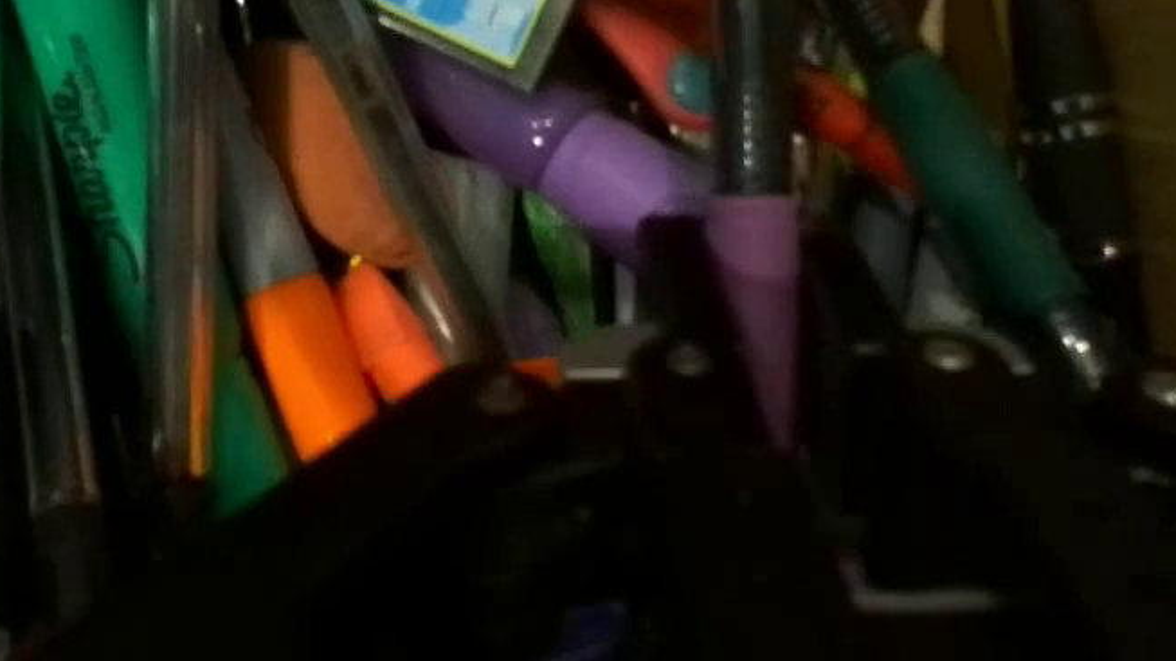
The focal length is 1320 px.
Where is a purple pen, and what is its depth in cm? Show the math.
Location: (569, 153)
Edge pixels: (508, 181), (563, 89)
Size in pixels = sqrt((563 - 508)^2 + (181 - 89)^2) = 107 px
Physical size ≈ 1.5 cm
Distance = focal length * physical size / size in pixels = 1320 * 1.5 / 107 = 18.5 cm
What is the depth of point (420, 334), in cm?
18.9
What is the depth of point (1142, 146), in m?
0.186
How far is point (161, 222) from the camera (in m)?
0.177
